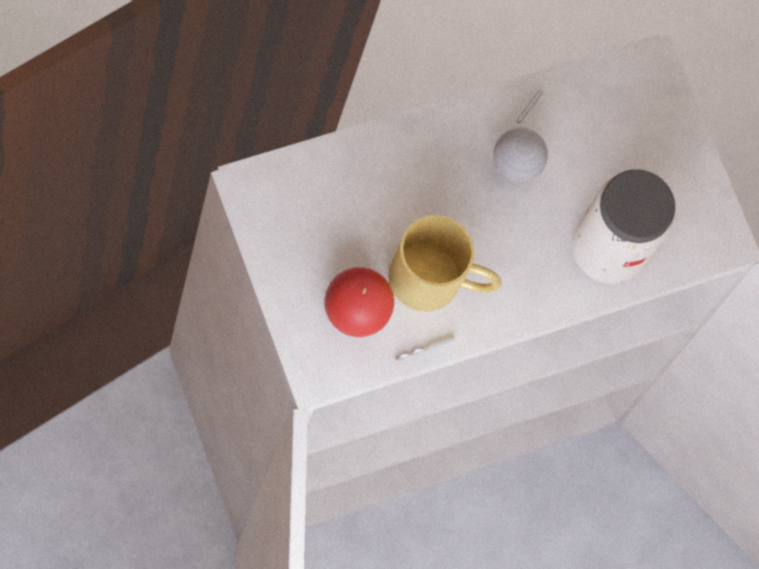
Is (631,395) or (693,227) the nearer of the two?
(693,227)

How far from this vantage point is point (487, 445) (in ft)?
11.508

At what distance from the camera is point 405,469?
348.4cm

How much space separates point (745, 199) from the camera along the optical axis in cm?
461.9

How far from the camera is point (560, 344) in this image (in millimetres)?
3111

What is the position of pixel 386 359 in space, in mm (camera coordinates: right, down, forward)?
(7, 76, 2856)

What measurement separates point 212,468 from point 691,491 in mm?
597

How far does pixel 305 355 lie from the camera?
2.846 metres

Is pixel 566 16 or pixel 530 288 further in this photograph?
pixel 566 16

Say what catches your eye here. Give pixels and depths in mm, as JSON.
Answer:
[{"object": "jar", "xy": [623, 226], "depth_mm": 2784}, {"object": "ball", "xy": [520, 155], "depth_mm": 2885}]

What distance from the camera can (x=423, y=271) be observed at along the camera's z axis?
2886 mm

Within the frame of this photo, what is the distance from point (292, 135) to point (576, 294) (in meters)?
1.416

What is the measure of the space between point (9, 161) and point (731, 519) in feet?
3.276

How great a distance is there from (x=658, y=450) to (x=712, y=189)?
63.5 centimetres

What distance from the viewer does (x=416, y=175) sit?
2.921 meters

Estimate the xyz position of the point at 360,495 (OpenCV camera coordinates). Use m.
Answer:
(-0.024, 0.259, 3.466)

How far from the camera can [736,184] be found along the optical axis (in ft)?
15.175

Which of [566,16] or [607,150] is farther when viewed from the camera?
[566,16]
